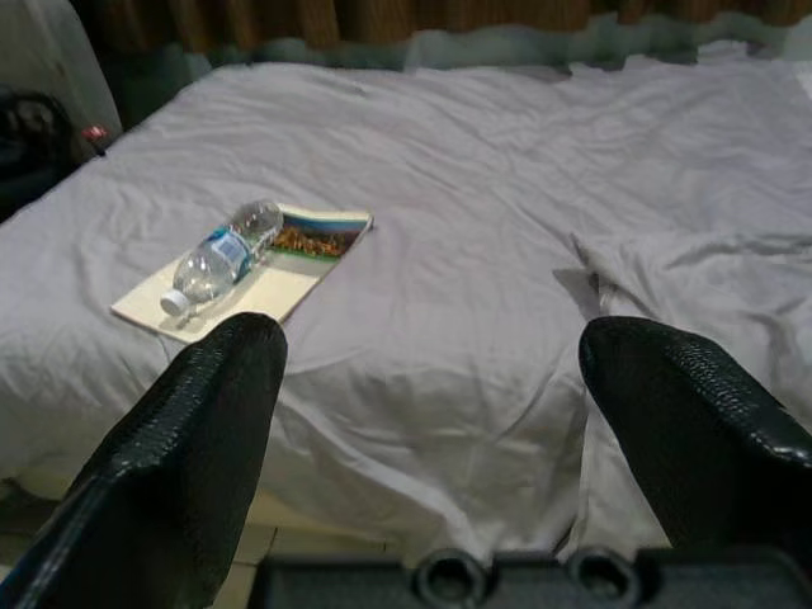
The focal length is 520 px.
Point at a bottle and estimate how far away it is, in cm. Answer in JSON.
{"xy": [221, 260], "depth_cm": 57.2}
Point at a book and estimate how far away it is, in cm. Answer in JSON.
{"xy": [314, 240], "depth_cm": 65.9}
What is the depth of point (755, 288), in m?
0.46
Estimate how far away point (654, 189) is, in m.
0.70
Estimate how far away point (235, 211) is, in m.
0.73
